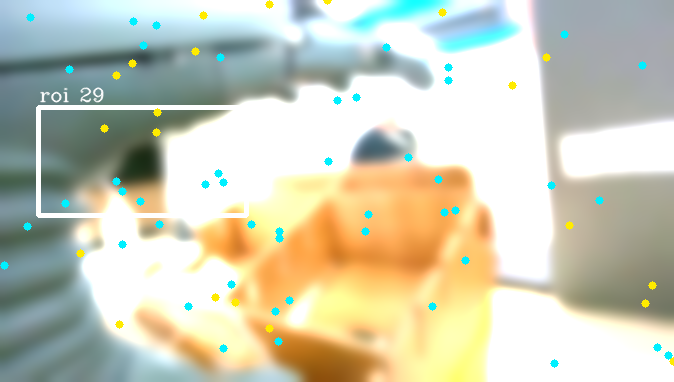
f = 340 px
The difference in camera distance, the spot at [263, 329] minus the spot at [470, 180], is -1.8 inches.
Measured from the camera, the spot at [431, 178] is 7.8 inches away.
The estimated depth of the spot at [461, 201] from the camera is 6.9 inches.
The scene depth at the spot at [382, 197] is 7.8 inches.
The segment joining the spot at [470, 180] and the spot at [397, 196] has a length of 1.6 inches.
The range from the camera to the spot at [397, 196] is 7.6 inches.
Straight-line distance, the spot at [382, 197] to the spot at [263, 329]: 3.8 inches.
